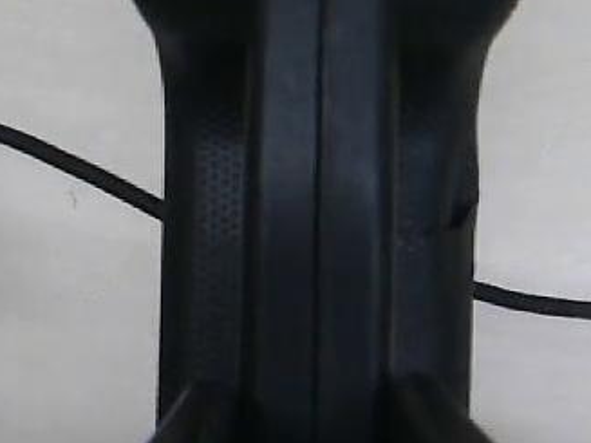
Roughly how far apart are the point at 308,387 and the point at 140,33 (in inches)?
9.78

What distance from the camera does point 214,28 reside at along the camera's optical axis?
0.425 ft

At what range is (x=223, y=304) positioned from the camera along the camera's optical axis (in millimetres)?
142

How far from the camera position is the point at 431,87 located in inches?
5.67

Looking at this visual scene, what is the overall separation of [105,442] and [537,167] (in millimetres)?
187

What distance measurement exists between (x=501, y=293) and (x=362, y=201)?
21.7cm

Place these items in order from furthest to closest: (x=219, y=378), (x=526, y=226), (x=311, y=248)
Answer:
(x=526, y=226) → (x=219, y=378) → (x=311, y=248)

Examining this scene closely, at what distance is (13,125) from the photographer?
0.337 m

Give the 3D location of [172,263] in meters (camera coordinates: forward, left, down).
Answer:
(0.146, 0.020, 0.007)

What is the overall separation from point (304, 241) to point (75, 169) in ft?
0.765

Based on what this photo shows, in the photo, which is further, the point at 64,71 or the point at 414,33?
the point at 64,71

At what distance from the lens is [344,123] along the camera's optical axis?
11.8 centimetres

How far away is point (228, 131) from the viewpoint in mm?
144

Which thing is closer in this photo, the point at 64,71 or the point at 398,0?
the point at 398,0

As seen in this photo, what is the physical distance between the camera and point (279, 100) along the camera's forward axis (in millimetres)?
118

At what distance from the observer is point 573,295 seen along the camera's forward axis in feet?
1.055

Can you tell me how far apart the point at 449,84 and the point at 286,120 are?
0.038 m

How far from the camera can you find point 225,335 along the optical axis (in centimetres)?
14.2

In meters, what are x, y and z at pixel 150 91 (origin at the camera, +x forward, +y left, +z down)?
(0.335, 0.054, -0.049)

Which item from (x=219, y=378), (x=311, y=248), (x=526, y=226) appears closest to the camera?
(x=311, y=248)

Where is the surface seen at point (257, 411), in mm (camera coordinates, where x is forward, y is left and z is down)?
(114, 5, 25)

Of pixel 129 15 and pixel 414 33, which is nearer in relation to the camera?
pixel 414 33

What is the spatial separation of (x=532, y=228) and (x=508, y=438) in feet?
0.248
